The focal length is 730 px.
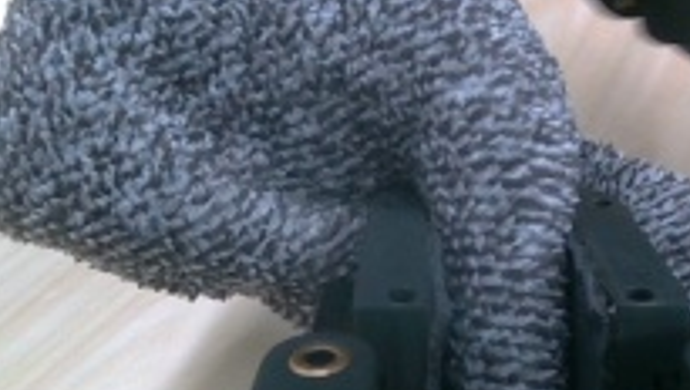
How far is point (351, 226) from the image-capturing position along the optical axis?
0.328 feet

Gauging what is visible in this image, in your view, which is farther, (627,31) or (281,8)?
(627,31)

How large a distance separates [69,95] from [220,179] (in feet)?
0.069

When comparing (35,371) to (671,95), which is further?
(671,95)

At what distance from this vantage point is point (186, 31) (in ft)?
0.303

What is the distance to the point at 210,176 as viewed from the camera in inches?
3.84

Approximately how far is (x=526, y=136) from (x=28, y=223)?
0.067 metres

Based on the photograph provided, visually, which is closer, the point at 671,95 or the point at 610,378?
the point at 610,378

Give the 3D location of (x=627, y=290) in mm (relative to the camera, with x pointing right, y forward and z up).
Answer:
(28, 71, -10)

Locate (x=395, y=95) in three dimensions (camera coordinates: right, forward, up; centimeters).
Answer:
(0.7, 9.1, 1.2)

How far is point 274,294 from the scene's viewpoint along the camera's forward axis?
0.105m

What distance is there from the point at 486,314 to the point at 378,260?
0.014 m

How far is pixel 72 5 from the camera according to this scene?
0.306 feet

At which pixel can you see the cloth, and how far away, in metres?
(264, 115), 0.096 metres

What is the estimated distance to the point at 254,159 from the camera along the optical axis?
0.099m

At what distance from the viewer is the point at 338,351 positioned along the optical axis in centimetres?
6.9

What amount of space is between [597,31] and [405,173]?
228 millimetres

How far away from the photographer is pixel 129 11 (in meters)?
0.093
